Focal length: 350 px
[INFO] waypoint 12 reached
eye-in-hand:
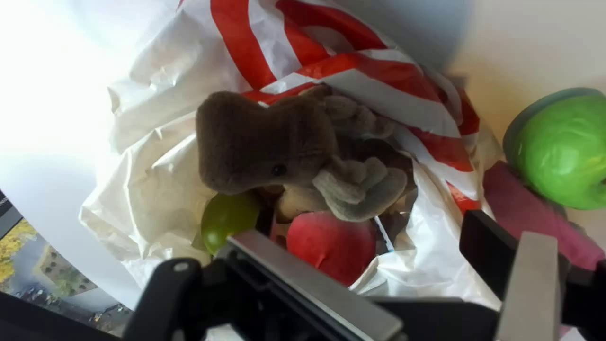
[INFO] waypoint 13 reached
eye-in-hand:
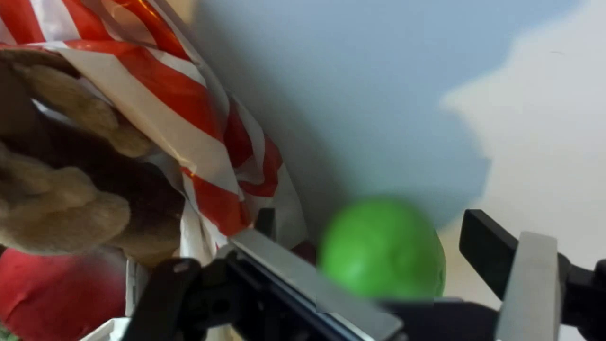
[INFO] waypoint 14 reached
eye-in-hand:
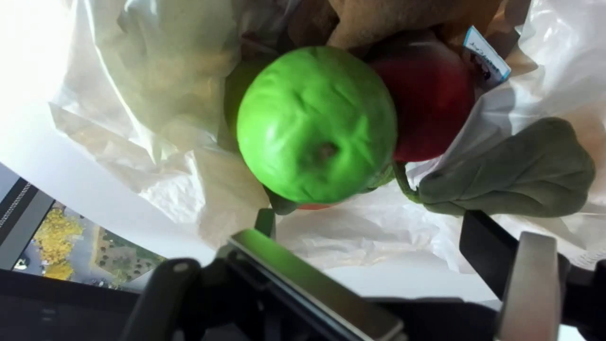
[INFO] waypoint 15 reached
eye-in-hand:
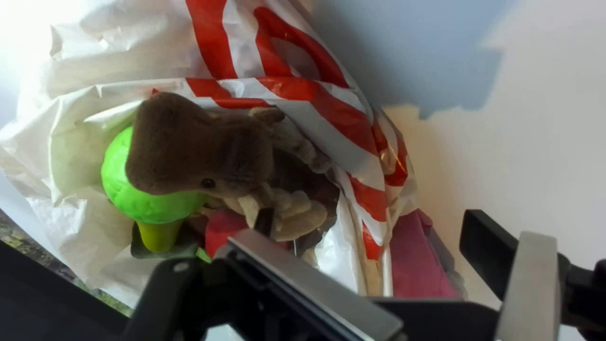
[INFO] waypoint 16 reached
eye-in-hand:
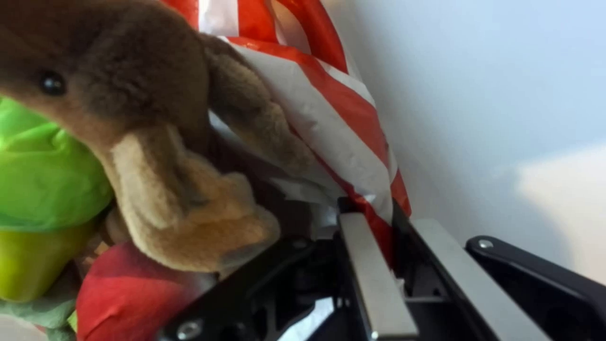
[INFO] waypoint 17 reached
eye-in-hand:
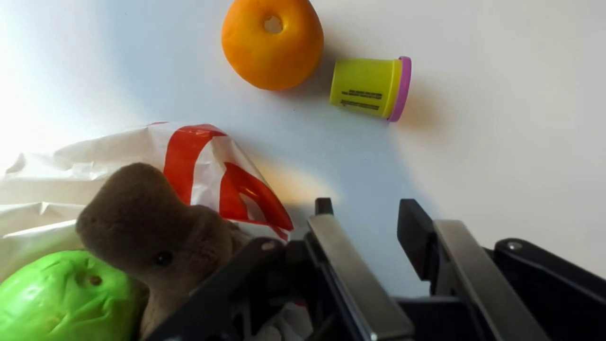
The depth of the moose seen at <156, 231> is 0.145 metres.
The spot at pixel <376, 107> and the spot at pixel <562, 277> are 0.178 metres apart.
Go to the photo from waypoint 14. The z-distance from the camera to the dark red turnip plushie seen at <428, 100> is 0.184 metres.
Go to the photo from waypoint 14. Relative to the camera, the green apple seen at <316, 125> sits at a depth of 0.145 metres.
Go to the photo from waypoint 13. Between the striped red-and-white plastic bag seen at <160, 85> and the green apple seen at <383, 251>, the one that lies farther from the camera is the green apple.
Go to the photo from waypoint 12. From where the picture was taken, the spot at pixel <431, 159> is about 0.232 metres away.
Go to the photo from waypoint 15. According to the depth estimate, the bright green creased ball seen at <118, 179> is 0.246 metres from the camera.
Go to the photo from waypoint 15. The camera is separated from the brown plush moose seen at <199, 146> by 0.167 metres.
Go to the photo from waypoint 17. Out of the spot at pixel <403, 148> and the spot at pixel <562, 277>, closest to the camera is the spot at pixel <562, 277>.
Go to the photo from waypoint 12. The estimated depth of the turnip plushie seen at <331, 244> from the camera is 0.270 metres.
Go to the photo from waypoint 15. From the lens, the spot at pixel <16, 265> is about 0.545 metres away.
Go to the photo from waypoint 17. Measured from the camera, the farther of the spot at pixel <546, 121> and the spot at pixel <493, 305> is the spot at pixel <546, 121>.
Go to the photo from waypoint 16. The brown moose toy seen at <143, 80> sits 0.089 metres from the camera.
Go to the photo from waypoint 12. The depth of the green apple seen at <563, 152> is 0.229 metres.
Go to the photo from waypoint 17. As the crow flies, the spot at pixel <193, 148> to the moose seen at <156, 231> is 0.108 metres.
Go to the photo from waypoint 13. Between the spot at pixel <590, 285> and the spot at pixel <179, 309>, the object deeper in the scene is the spot at pixel <590, 285>.
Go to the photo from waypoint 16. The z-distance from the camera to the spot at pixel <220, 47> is 0.112 metres.
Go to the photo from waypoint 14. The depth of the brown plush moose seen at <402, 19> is 0.175 metres.
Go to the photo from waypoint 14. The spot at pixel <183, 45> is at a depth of 0.186 metres.
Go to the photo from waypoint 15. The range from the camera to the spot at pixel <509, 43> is 0.226 metres.
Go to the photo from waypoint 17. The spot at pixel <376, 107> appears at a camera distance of 0.262 metres.
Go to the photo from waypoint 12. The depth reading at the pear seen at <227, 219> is 0.289 metres.
